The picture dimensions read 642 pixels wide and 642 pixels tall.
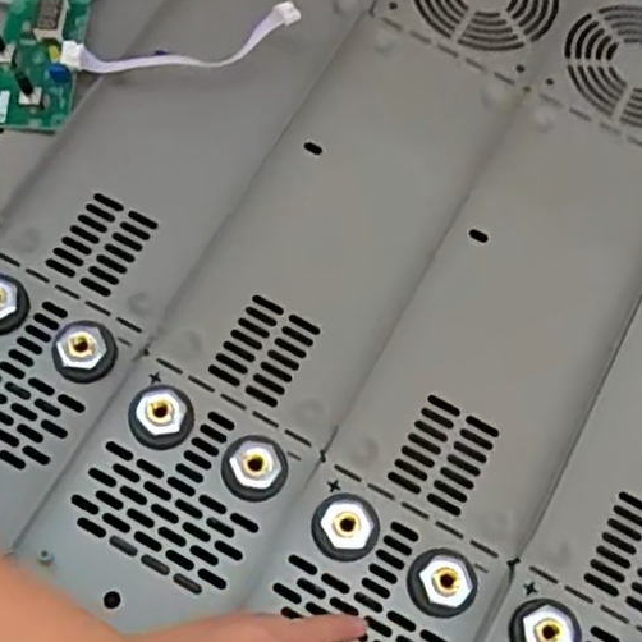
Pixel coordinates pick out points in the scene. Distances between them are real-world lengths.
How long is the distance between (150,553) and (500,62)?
0.342 meters

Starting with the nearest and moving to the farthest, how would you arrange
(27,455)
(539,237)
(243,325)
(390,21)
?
(27,455) < (243,325) < (539,237) < (390,21)

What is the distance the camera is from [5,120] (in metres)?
0.470

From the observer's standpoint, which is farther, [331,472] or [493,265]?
[493,265]

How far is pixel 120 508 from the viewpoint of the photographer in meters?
0.394

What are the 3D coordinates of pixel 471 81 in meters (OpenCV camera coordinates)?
(0.083, -0.134, 0.526)

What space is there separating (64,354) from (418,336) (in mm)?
176

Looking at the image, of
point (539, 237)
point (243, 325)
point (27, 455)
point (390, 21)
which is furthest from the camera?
point (390, 21)

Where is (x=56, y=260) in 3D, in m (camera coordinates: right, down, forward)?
(-0.135, -0.031, 0.443)

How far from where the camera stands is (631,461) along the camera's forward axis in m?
0.440

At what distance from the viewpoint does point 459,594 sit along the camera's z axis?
15.43 inches

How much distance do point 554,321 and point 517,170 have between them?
0.288 ft

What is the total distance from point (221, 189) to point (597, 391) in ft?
0.714

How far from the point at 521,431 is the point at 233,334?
0.149m

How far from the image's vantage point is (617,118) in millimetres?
522

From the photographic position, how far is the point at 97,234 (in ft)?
1.483

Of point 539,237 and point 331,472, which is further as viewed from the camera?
point 539,237

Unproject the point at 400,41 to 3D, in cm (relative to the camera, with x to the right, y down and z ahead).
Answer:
(4.4, -15.8, 53.1)

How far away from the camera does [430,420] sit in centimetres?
43.4

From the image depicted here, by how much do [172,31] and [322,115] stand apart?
0.099 metres

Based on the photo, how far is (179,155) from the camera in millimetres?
477

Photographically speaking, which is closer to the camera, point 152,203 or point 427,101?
point 152,203

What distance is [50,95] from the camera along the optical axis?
47.2cm
